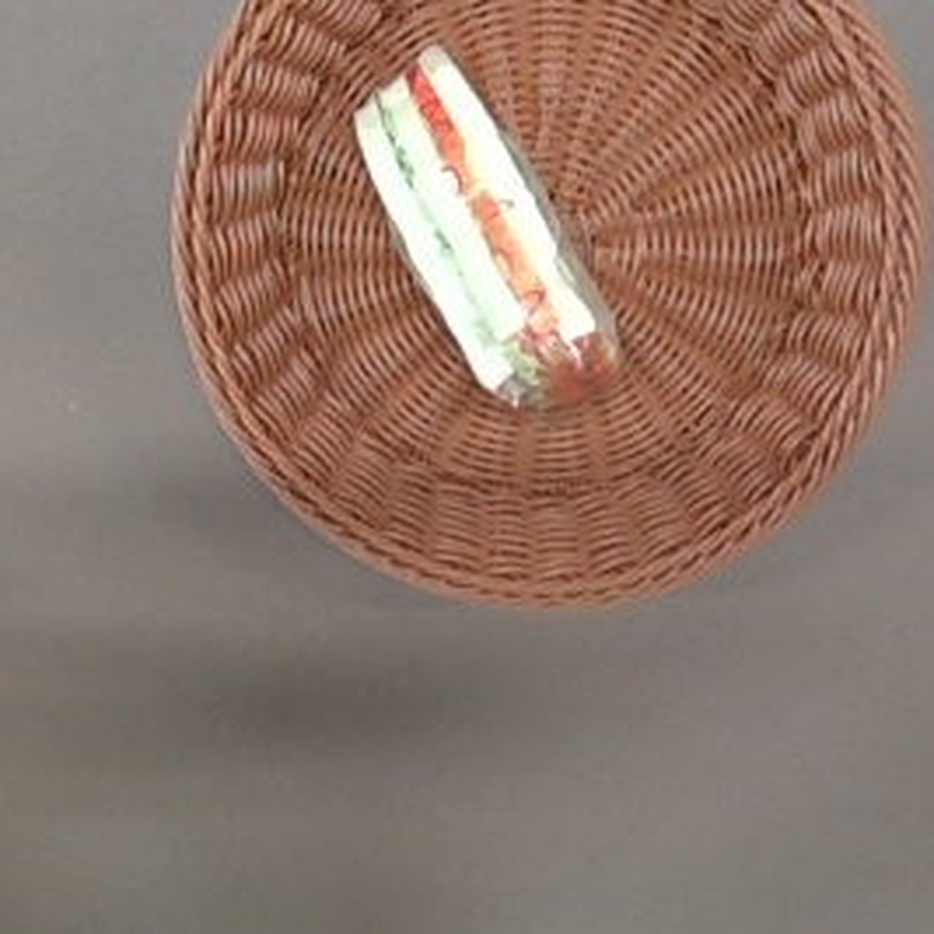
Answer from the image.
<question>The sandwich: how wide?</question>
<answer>5.2 centimetres</answer>
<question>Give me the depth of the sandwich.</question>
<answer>48.4 centimetres</answer>
